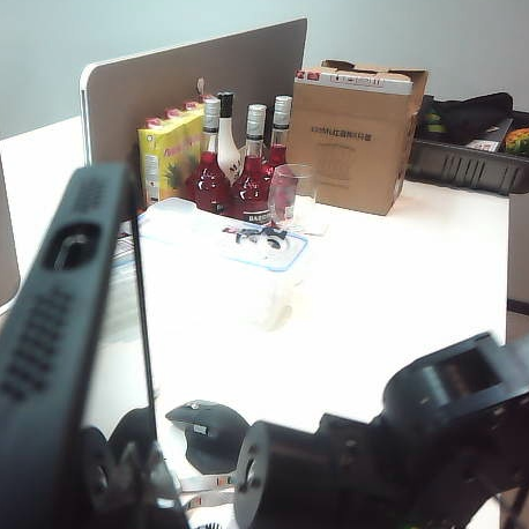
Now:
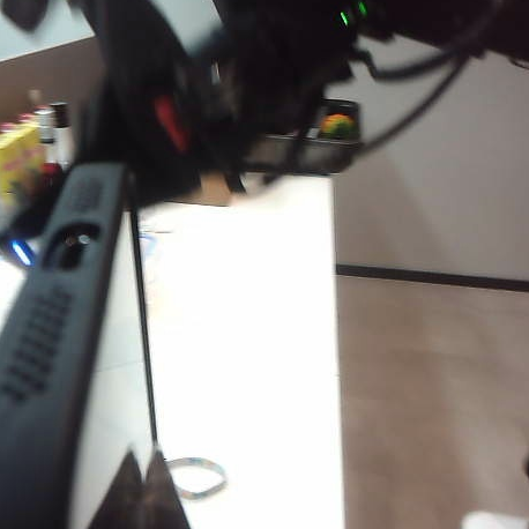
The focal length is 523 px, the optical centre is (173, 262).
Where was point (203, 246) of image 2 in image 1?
[354, 255]
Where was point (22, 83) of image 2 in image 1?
[191, 72]
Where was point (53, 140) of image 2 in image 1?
[216, 129]
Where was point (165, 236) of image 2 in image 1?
[316, 239]
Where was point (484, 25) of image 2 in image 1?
out of view
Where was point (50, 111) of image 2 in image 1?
[216, 100]
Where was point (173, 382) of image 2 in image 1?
[310, 393]
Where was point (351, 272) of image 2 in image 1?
[512, 306]
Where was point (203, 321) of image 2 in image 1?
[348, 335]
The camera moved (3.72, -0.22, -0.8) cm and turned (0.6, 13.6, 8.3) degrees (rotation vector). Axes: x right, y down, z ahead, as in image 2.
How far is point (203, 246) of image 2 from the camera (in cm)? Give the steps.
Match in image 1: (354, 255)
Lens distortion: small
Without the rotation = (354, 255) rotated by (-0.6, -13.6, -8.3) degrees = (221, 245)
Shift in x = 221 − 203 = 18 px
Pixels from centre = 221 − 173 = 48 px
Depth = (focal length × move right − pixels from centre × move ahead) ÷ shift = (523 × 3.72 − 48 × (-0.8)) ÷ 18 = (1945.56 − (-38.4)) ÷ 18 = 1983.96 ÷ 18 = 110.2 cm
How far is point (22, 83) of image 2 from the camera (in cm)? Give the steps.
Match in image 1: (191, 72)
Lens distortion: small
Without the rotation = (191, 72) rotated by (-0.6, -13.6, -8.3) degrees = (38, 82)
Shift in x = 38 − 22 = 16 px
Pixels from centre = 38 − 173 = -135 px
Depth = (focal length × move right − pixels from centre × move ahead) ÷ shift = (523 × 3.72 − (-135) × (-0.8)) ÷ 16 = (1945.56 − 108) ÷ 16 = 1837.56 ÷ 16 = 114.8 cm
